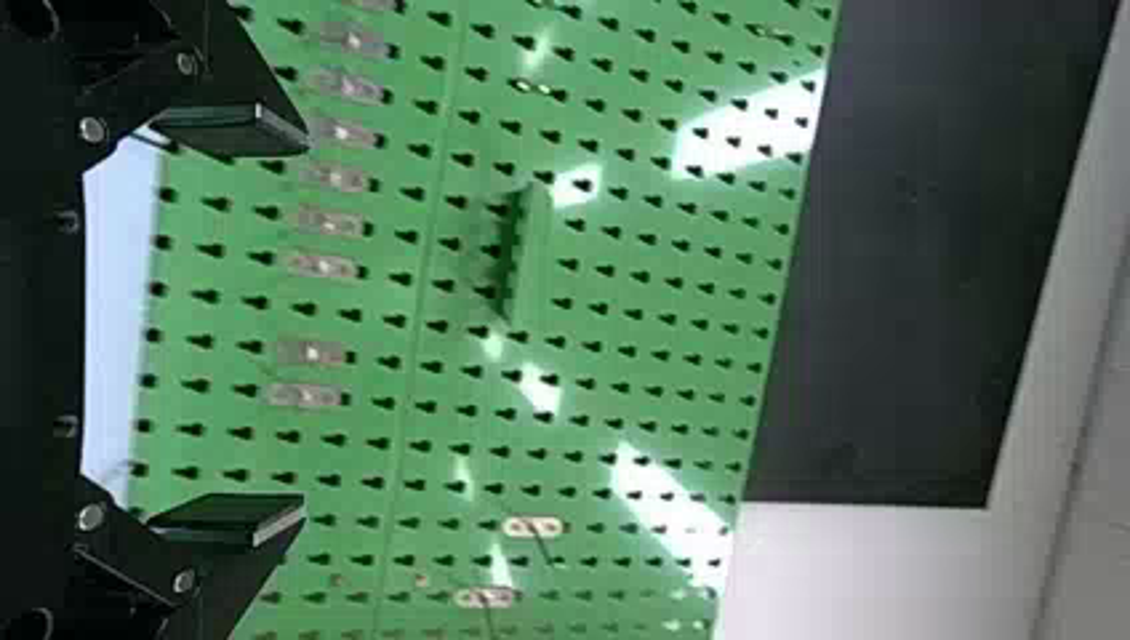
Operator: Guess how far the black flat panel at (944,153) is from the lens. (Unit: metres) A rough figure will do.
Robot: 0.95
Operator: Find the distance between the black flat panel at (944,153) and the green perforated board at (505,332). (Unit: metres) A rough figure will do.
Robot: 0.80
